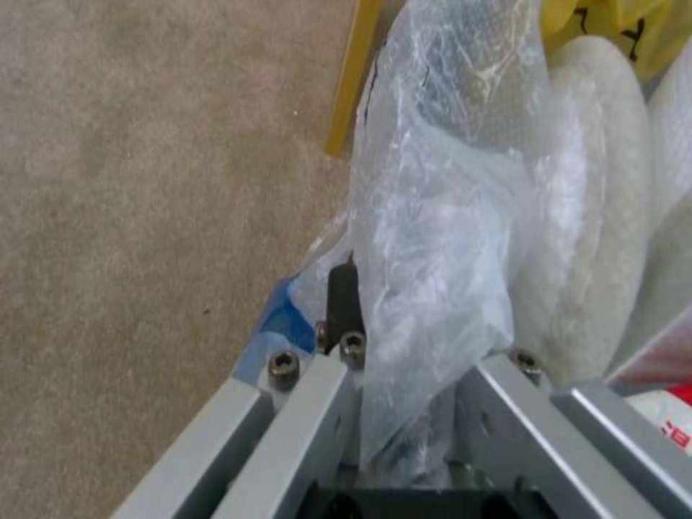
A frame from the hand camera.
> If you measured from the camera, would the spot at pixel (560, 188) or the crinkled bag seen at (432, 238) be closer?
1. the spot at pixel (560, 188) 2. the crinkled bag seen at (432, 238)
2. the crinkled bag seen at (432, 238)
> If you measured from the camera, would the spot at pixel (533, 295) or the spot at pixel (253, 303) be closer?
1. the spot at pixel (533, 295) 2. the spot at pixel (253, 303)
1. the spot at pixel (533, 295)
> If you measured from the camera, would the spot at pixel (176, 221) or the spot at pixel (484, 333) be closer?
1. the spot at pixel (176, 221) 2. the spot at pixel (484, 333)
2. the spot at pixel (484, 333)
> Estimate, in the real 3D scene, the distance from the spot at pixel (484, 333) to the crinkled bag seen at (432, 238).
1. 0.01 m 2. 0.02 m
2. 0.02 m
